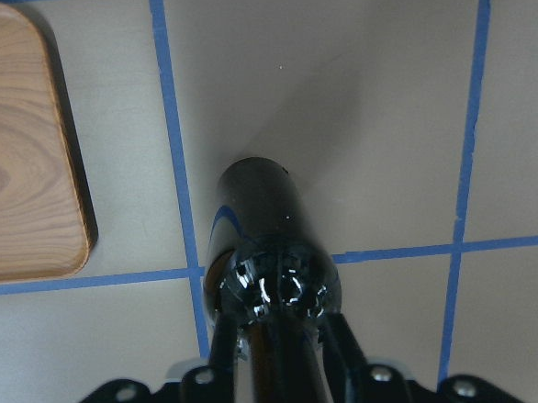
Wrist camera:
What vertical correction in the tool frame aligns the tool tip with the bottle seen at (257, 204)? Move 1.4 in up.
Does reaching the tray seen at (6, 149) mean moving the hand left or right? Left!
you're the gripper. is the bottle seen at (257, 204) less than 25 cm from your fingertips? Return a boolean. True
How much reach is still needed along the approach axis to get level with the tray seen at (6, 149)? 7.4 in from the fingertips.
